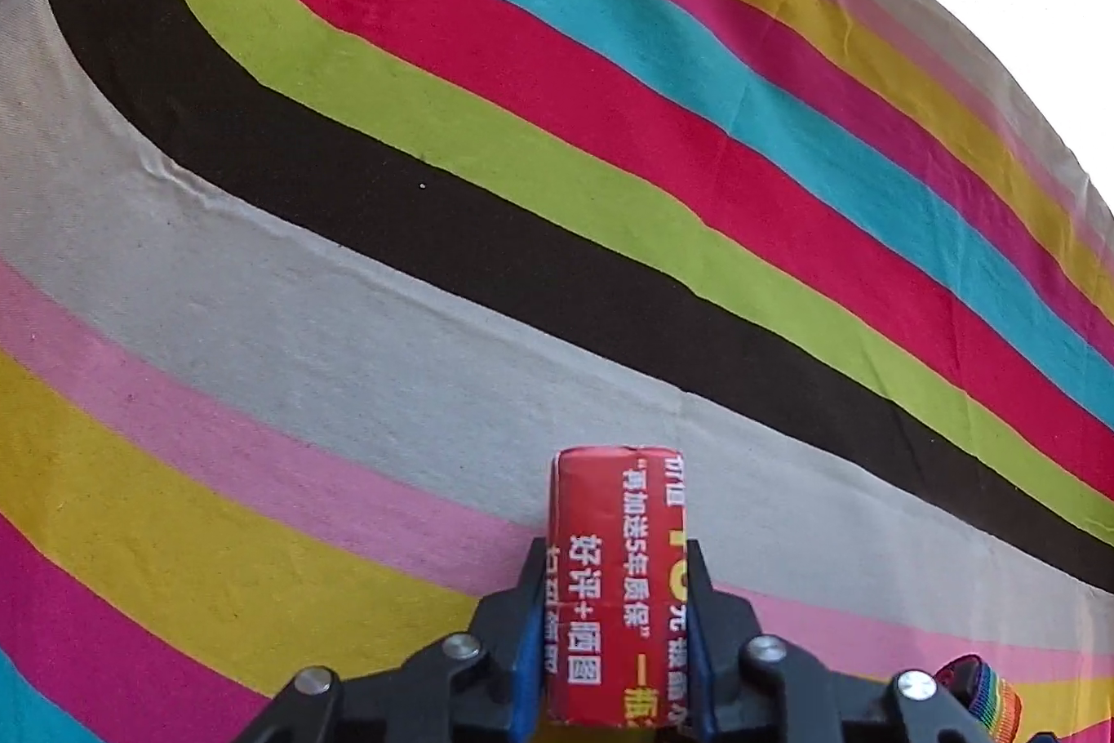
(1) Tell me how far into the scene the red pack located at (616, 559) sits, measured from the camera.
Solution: 9.5 cm.
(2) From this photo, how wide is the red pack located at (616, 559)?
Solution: 2.7 cm.
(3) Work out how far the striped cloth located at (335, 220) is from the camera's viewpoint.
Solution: 13.1 cm.
